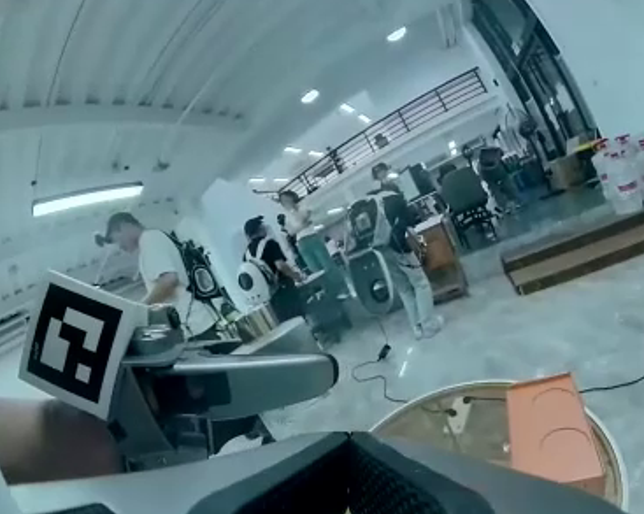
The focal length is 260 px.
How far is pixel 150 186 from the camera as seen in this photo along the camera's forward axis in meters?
3.400

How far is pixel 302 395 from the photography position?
5.44 inches

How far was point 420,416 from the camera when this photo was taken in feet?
2.094

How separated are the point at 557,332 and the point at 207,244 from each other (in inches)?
169.35

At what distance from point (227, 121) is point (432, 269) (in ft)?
9.135

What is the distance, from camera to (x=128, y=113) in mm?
1950

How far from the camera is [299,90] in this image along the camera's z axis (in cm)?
277.1

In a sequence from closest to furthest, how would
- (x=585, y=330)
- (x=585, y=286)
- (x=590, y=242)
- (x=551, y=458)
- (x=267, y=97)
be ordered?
(x=551, y=458), (x=585, y=330), (x=585, y=286), (x=590, y=242), (x=267, y=97)

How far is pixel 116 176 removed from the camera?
8.979 feet

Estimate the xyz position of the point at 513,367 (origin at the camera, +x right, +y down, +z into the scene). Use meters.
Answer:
(0.988, 0.545, 1.082)

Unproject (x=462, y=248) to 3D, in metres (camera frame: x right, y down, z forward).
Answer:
(1.582, -0.136, 2.780)

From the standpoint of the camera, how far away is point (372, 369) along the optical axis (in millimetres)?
1879

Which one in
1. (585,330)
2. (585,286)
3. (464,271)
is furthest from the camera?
(464,271)

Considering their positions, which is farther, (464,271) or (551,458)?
(464,271)

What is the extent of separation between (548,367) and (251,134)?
370.2 centimetres

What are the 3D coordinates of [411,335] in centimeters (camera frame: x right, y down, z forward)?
(76.1, 66.1, 209.4)

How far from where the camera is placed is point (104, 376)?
107 mm

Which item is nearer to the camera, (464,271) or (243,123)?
(464,271)

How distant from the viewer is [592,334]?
36.39 inches

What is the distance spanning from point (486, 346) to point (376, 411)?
799mm

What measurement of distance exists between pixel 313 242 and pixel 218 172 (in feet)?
5.833

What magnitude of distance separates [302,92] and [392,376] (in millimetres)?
2976

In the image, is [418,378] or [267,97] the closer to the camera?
[418,378]
